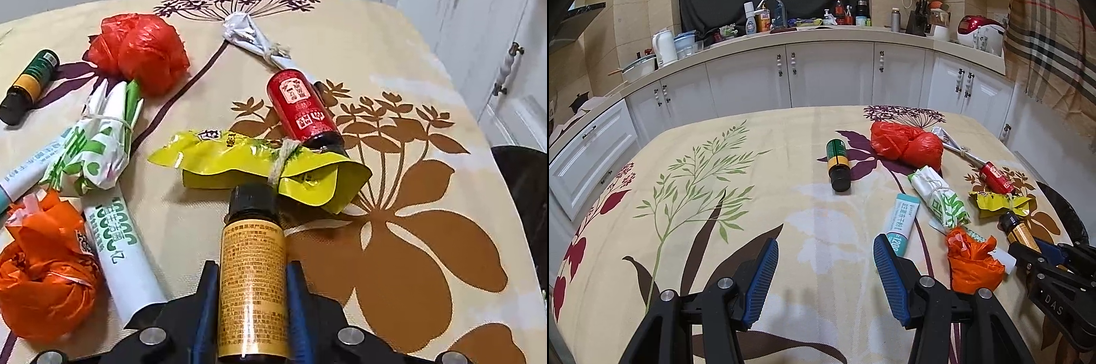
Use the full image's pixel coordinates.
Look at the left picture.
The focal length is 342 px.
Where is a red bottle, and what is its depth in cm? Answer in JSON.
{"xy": [302, 105], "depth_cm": 16.0}
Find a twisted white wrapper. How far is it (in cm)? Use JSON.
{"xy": [253, 39], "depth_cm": 23.5}
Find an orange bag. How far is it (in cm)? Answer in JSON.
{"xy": [45, 274], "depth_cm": 10.0}
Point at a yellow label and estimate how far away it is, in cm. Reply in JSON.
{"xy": [253, 240], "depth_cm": 11.3}
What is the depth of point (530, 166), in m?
0.290
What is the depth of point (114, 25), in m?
0.211
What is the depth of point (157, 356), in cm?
7.0
